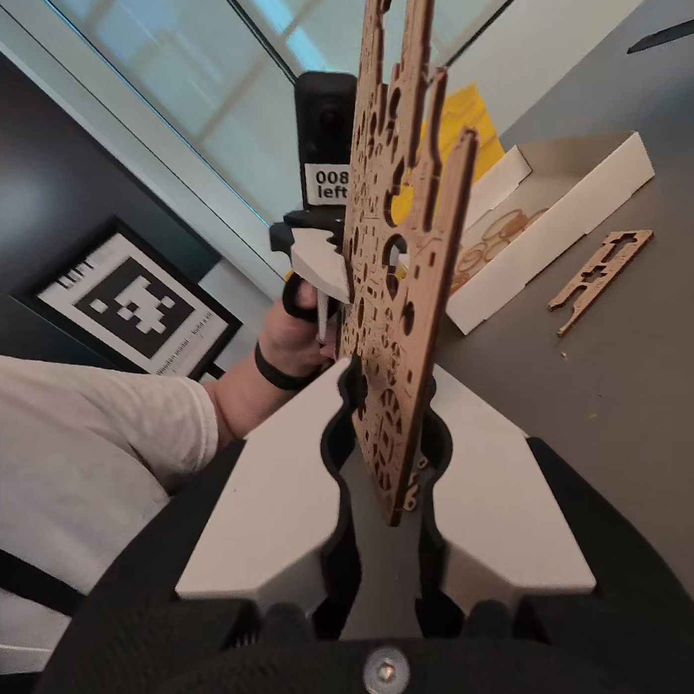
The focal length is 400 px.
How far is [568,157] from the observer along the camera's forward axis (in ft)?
1.155

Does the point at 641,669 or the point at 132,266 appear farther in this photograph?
the point at 132,266

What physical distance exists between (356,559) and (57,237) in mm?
1483

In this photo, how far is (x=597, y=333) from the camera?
0.679ft

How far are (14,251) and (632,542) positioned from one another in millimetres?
1669

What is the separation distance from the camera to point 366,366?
0.486 feet

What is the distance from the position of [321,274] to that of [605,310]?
0.158m

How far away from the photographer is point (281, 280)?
9.685 feet

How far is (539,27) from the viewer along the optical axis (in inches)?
94.06

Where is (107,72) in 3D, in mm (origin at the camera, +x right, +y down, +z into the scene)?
(-1270, -1461, 2554)

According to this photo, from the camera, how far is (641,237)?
0.754 feet

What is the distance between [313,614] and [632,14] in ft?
2.620

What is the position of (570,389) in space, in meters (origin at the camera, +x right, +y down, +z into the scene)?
(0.116, 0.022, 0.194)

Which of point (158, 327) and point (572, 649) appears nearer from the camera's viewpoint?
point (572, 649)

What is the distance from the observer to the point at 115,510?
322 mm

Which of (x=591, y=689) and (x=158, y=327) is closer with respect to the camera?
(x=591, y=689)

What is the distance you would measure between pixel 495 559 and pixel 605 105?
1.685ft

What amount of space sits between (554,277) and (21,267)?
155.0 centimetres

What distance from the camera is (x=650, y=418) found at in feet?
0.497

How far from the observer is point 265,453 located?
0.298 feet

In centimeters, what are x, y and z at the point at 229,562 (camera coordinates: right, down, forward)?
(-2.0, 3.7, 6.6)
